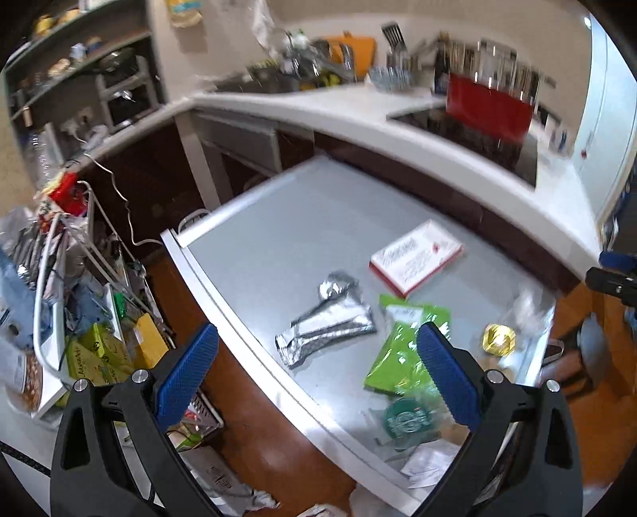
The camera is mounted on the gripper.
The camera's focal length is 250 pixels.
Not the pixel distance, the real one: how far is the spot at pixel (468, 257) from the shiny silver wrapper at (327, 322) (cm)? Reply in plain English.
distance from the spot at pixel (468, 257) to the shiny silver wrapper at (327, 322) is roughly 24.3 centimetres
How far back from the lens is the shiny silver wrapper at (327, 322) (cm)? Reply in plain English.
Looking through the camera, the shiny silver wrapper at (327, 322) is about 25.5 centimetres away.
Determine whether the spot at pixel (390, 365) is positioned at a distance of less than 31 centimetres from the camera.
Yes.
